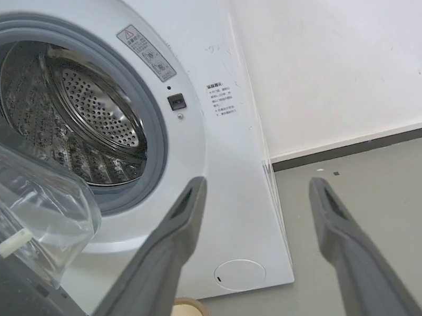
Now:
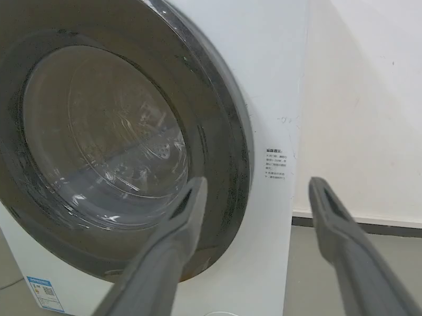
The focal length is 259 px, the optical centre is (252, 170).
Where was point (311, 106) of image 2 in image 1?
[258, 46]
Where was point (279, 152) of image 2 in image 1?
[220, 85]
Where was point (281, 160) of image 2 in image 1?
[225, 93]
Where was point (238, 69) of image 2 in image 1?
[146, 10]
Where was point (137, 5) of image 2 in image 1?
out of view
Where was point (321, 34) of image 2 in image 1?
out of view
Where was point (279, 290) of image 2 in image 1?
[273, 223]
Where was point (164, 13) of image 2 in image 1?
out of view
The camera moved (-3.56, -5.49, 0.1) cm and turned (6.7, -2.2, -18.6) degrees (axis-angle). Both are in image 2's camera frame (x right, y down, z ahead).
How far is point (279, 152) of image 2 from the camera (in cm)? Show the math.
Match in image 1: (220, 85)
Lens distortion: small
Without the rotation = (220, 85) rotated by (-6.7, 2.2, 18.6) degrees = (254, 113)
Shift in y = 113 - 152 = -39 px
Pixels from centre = 113 - 170 = -57 px
Depth = (focal length * move down - pixels from centre * move ahead) / shift = (259 * (-5.49) - (-57) * 0.1) / (-39) = (-1421.91 - (-5.7)) / (-39) = -1416.21 / (-39) = 36.3 cm
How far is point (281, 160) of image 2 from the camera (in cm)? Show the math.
Match in image 1: (225, 93)
Lens distortion: small
Without the rotation = (225, 93) rotated by (-6.7, 2.2, 18.6) degrees = (256, 122)
Shift in y = 122 - 160 = -38 px
Pixels from centre = 122 - 170 = -48 px
Depth = (focal length * move down - pixels from centre * move ahead) / shift = (259 * (-5.49) - (-48) * 0.1) / (-38) = (-1421.91 - (-4.8)) / (-38) = -1417.11 / (-38) = 37.3 cm
